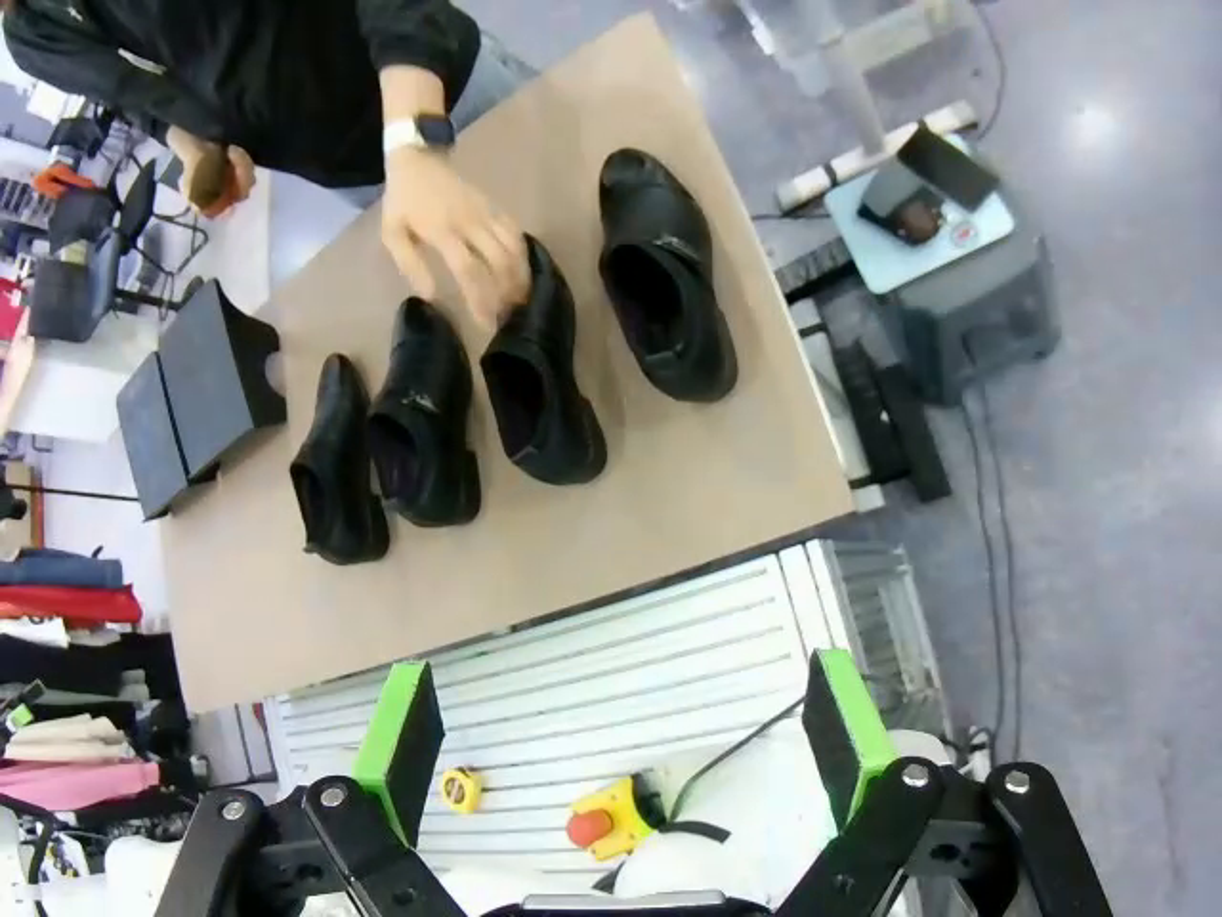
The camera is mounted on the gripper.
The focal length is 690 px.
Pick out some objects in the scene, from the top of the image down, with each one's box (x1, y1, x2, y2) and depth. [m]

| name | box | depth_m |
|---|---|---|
| black smartwatch | [384, 115, 456, 155] | 0.568 |
| black shoe | [600, 149, 737, 401] | 0.579 |
| black office chair | [116, 160, 210, 277] | 2.824 |
| light blue tray | [825, 172, 1014, 294] | 0.977 |
| black office chair | [48, 187, 120, 254] | 3.033 |
| black shoe | [481, 235, 607, 485] | 0.582 |
| black shoe | [369, 296, 481, 527] | 0.661 |
| black shoe | [290, 353, 390, 564] | 0.729 |
| folded red clothing | [0, 585, 141, 627] | 1.535 |
| folded pink clothing | [0, 762, 160, 812] | 1.345 |
| yellow tape measure | [441, 768, 483, 814] | 0.854 |
| red emergency stop button | [567, 808, 613, 848] | 0.670 |

